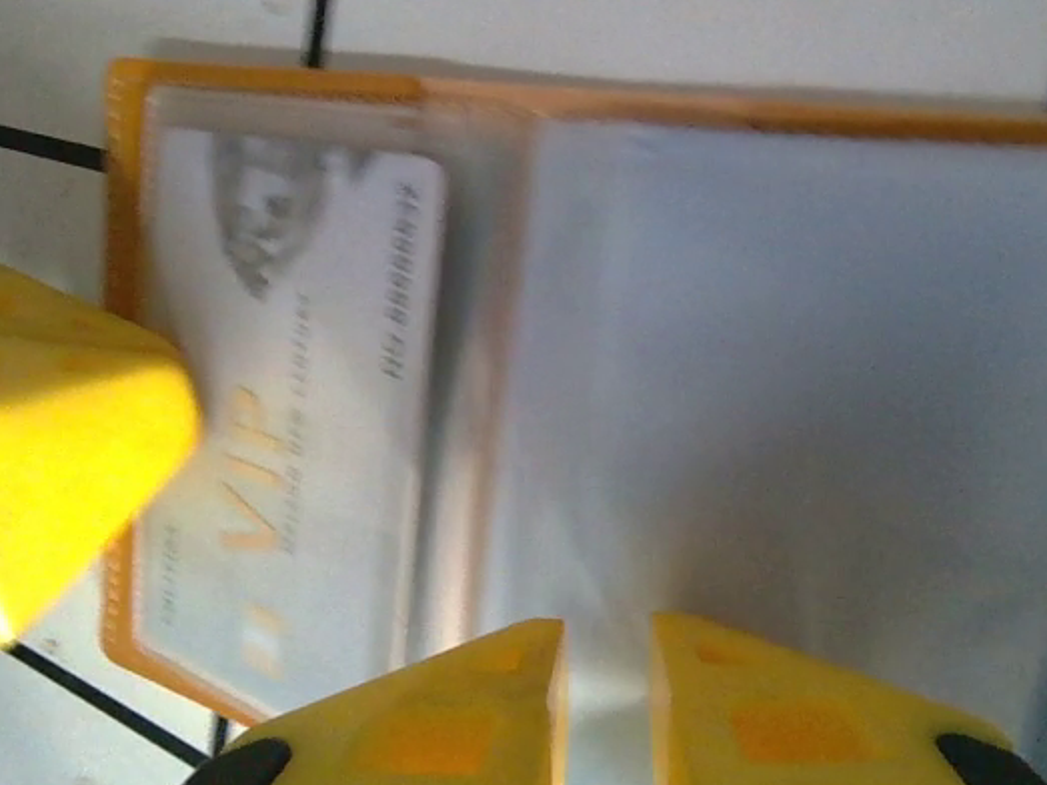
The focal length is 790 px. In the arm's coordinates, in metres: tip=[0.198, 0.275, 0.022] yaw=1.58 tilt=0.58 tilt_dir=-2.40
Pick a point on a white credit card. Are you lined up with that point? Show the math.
White credit card: at (293, 247)
Spot straight below the gripper: (624, 640)
Gap right in the image ~ -0.048 m
Gap up in the image ~ 0.051 m
Image right, in the arm's axes = (cos(yaw), sin(yaw)) = (cos(1.58), sin(1.58)) = (-0.009, 1.000)
Image up, in the arm's axes = (-sin(yaw), cos(yaw)) = (-1.000, -0.009)
Move = gap right * image right + gap up * image up = -0.048 * (-0.009, 1.000) + 0.051 * (-1.000, -0.009) = (-0.051, -0.048) m
New position = tip + move = (0.198, 0.275) + (-0.051, -0.048) = (0.147, 0.227) m
Length of the move = sqrt((-0.051)**2 + (-0.048)**2) = 0.070 m
Lined up (within 0.02 m)? 0.070 >= 0.02, so no
